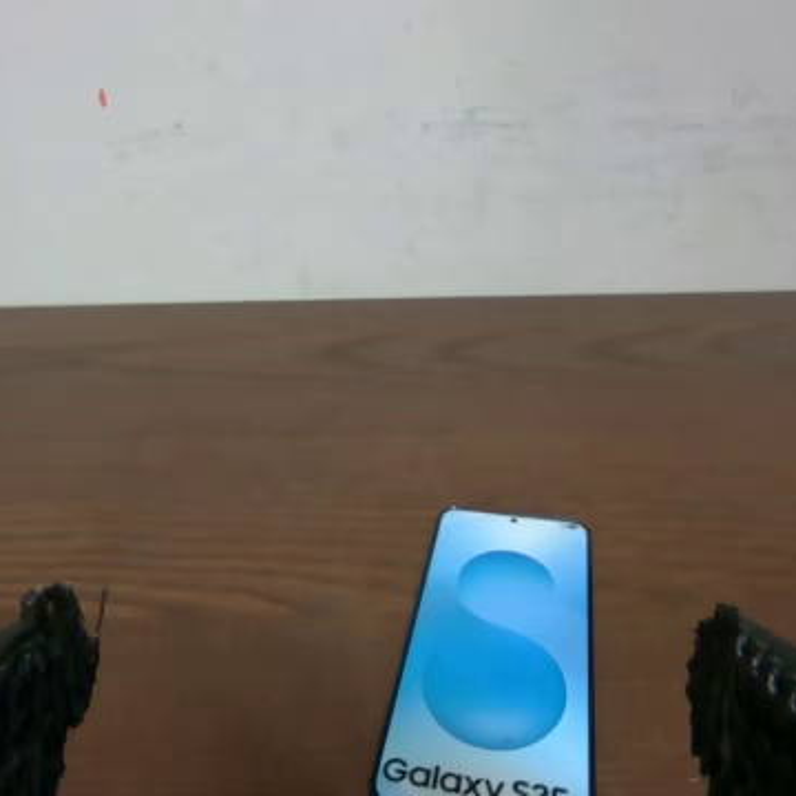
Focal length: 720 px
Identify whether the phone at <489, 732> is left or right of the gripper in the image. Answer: right
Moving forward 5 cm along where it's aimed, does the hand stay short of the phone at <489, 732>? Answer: yes
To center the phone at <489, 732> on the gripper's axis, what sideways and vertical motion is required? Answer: right 3.6 cm, down 14.9 cm
